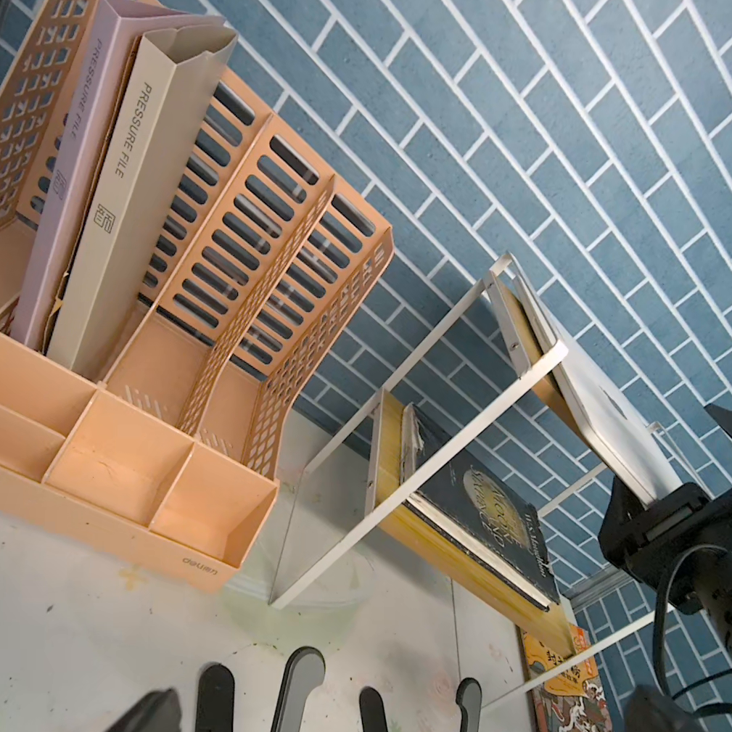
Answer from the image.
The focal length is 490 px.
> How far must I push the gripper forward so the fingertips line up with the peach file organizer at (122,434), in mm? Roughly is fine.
around 287 millimeters
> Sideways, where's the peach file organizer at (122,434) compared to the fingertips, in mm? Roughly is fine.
left: 227 millimeters
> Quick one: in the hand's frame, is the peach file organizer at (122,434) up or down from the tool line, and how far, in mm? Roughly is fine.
down: 104 millimeters
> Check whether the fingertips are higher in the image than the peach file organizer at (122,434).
no
